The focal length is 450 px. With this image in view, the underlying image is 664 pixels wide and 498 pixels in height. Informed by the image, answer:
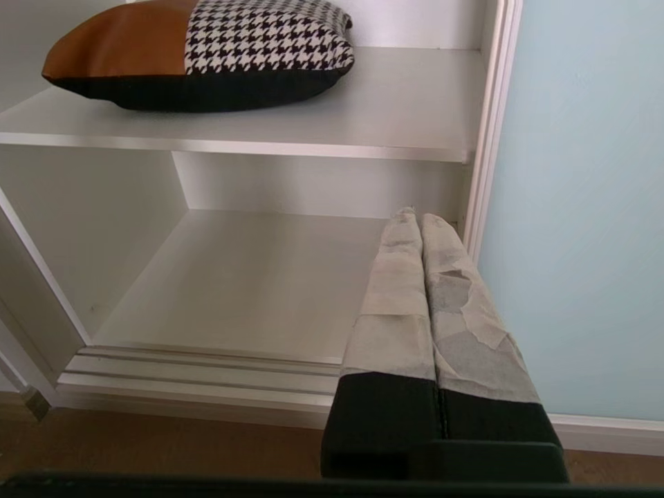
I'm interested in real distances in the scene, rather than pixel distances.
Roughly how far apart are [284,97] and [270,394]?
50.7cm

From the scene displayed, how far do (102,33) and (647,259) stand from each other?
771 mm

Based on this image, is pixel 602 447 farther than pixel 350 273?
No

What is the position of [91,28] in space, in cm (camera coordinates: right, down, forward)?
(-31.6, -29.2, 61.8)

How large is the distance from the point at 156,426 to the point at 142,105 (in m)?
0.57

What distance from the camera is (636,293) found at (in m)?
0.56

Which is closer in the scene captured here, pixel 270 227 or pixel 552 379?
pixel 552 379

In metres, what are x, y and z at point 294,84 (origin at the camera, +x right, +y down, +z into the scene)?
(-0.049, -0.227, 0.623)

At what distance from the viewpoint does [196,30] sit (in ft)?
2.05

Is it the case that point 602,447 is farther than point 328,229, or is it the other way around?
point 328,229

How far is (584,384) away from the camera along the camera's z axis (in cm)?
68.9

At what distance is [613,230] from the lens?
1.649 feet

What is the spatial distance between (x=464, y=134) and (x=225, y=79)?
13.11 inches

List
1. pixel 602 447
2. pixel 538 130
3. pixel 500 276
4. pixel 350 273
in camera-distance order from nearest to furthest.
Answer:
pixel 538 130 → pixel 500 276 → pixel 602 447 → pixel 350 273

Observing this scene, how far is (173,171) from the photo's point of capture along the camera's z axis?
3.809 feet

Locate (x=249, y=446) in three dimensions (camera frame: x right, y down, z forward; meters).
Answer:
(-0.145, 0.353, 0.808)

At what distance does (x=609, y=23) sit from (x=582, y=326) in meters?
0.41

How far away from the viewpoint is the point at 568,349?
64.1 cm

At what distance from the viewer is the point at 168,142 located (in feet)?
2.06

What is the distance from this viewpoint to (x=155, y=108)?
0.66 metres

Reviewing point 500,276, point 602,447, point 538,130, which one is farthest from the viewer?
point 602,447

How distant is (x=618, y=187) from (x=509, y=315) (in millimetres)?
232

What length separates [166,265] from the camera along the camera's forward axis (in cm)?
108.1
